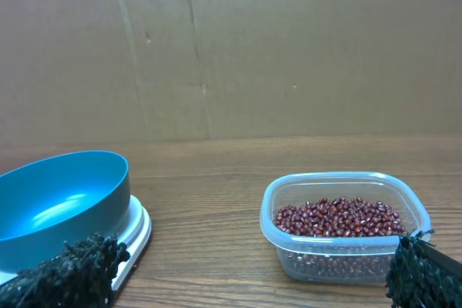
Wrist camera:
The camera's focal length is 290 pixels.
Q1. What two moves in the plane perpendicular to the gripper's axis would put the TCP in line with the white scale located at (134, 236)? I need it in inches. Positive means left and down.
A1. [5.8, 6.4]

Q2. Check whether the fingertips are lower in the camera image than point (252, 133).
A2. yes

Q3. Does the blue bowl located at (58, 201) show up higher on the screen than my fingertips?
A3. yes

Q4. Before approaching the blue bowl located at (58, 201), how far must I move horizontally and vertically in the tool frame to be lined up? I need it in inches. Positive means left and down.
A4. [10.5, 5.8]

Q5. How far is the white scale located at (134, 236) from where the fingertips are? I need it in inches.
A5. 11.5

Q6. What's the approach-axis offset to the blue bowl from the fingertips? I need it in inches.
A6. 9.4

